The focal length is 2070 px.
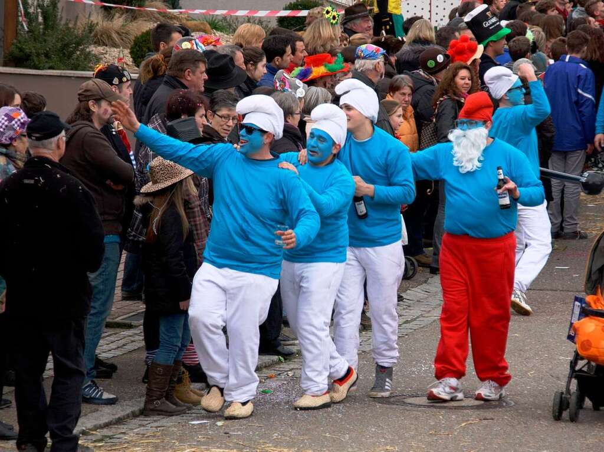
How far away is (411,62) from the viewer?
25594mm

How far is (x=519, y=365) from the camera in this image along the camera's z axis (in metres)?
15.8

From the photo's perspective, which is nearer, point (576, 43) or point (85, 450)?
point (85, 450)

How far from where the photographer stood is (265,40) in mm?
21859

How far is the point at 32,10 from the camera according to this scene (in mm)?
32937

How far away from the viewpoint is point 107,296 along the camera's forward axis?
1395cm

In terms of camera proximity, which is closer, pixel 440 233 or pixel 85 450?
pixel 85 450

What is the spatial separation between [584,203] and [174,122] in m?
18.4

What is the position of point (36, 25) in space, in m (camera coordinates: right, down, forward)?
(-4.01, -3.03, 31.23)

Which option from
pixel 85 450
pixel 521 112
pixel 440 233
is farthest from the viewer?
pixel 440 233

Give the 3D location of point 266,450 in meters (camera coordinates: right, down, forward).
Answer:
(-0.20, 1.28, 11.79)

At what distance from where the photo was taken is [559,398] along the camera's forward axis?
41.7 feet

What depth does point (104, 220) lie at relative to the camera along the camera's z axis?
1402cm

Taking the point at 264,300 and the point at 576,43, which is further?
the point at 576,43

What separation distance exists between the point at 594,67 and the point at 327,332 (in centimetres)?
1403

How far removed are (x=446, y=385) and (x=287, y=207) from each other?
178 cm

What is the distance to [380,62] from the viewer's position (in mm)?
21984

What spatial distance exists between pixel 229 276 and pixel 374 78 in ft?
31.0

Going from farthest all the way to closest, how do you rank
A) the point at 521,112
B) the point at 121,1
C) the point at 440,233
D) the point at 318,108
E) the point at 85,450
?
1. the point at 121,1
2. the point at 440,233
3. the point at 521,112
4. the point at 318,108
5. the point at 85,450

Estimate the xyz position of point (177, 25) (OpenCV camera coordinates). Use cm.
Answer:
(-141, -228, 2348)

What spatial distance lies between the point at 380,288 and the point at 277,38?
7.76m

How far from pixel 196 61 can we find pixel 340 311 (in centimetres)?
386

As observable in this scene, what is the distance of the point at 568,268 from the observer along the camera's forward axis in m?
23.6
